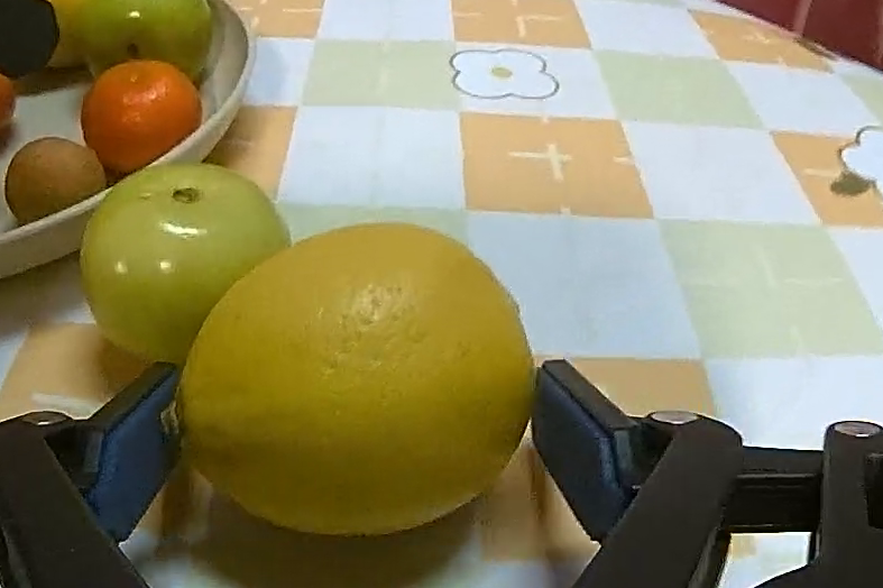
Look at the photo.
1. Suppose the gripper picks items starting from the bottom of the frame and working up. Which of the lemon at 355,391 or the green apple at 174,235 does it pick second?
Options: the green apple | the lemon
the green apple
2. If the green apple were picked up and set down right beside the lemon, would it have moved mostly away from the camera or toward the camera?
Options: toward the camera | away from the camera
toward the camera
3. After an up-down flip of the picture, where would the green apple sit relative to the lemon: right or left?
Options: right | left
left
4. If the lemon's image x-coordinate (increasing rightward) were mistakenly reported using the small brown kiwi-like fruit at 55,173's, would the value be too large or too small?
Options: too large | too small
too small
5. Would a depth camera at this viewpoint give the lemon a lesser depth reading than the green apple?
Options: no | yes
yes
